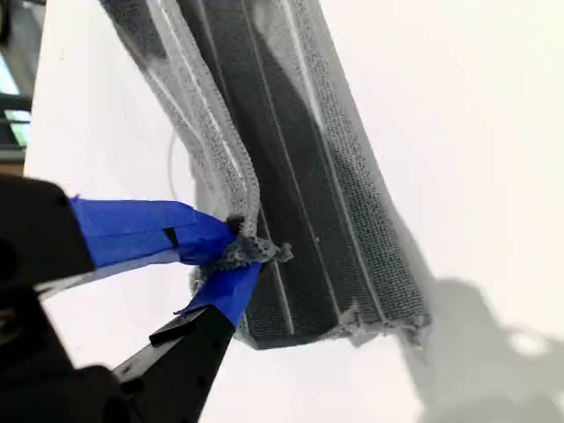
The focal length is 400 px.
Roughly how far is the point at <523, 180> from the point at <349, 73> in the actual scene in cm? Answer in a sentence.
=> Taking depth into account, the point at <523, 180> and the point at <349, 73> are 9.9 cm apart.
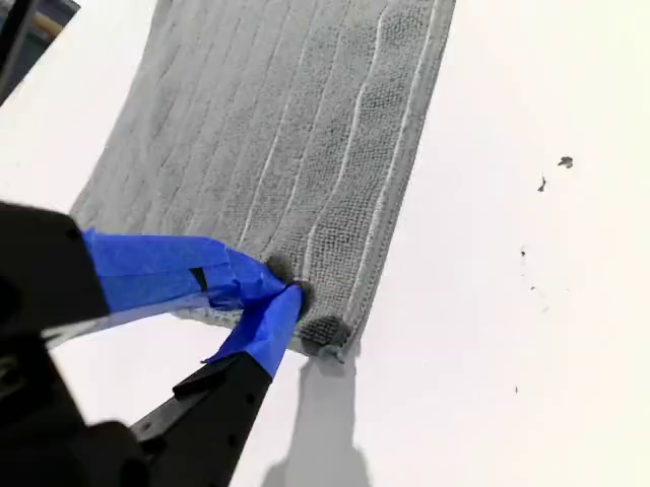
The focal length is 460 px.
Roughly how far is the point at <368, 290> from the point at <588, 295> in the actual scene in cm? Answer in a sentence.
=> Taking depth into account, the point at <368, 290> and the point at <588, 295> are 6.9 cm apart.
